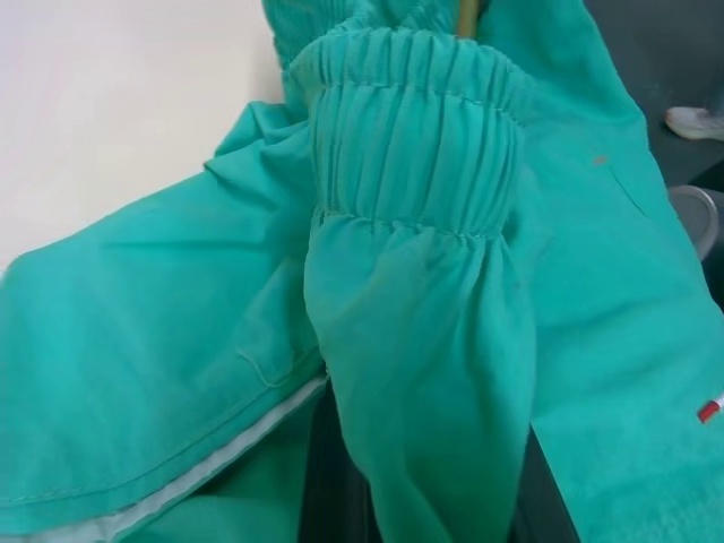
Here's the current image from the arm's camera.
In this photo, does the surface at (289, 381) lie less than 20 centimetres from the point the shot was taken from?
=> Yes
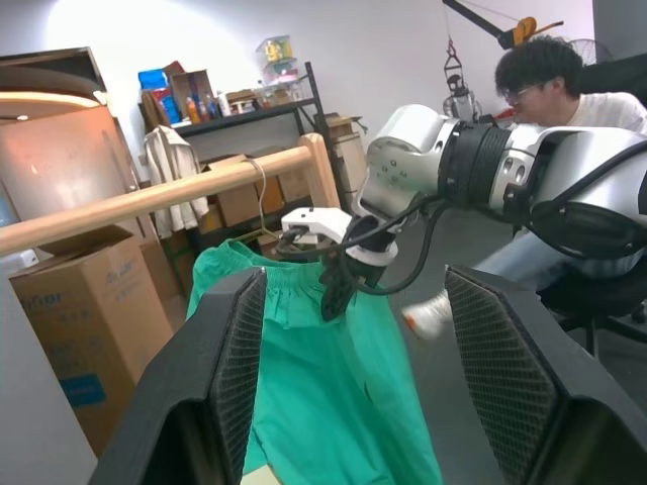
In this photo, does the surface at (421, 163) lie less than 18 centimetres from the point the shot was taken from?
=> No
